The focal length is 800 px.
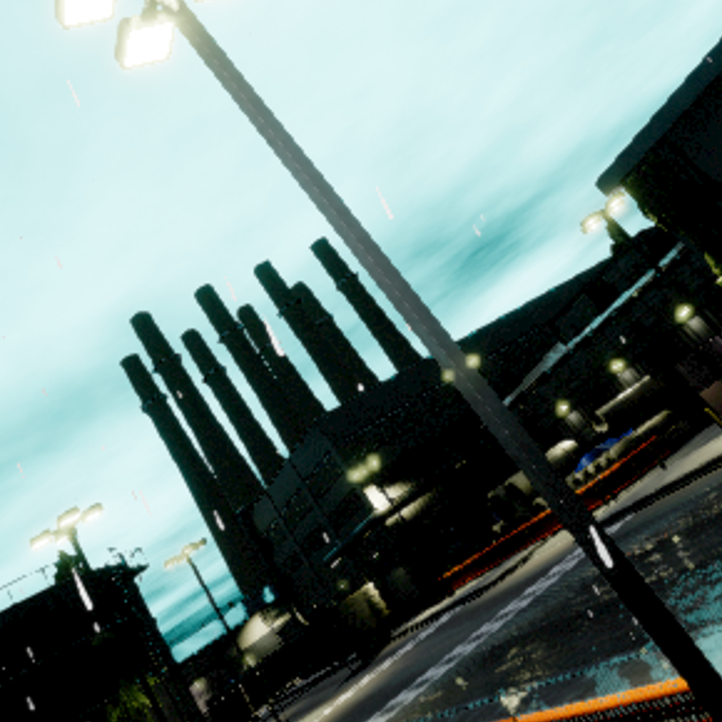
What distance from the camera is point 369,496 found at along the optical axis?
60575 millimetres

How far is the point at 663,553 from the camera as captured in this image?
74.0ft

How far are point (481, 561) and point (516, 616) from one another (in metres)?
25.0

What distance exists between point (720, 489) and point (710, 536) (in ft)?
19.6

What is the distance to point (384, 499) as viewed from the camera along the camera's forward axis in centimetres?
6115

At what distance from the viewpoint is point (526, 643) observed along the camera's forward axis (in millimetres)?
23552

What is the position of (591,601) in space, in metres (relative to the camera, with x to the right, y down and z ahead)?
(5.75, 5.99, 23.06)

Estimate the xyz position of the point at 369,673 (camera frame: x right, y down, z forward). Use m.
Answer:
(-0.01, 16.25, 46.25)

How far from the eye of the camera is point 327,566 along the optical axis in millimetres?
67846

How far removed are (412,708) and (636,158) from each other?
21.3m

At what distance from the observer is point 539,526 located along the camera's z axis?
48.4 metres

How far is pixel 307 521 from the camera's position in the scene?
7078 cm

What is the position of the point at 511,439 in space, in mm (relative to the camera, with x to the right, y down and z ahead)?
(1217, 596, 7206)

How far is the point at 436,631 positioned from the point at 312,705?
12.7 m

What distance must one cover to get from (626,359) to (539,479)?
148ft

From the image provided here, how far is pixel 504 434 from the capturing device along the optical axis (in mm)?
7252

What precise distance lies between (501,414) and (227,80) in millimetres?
4434

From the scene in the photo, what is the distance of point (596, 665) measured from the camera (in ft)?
49.6
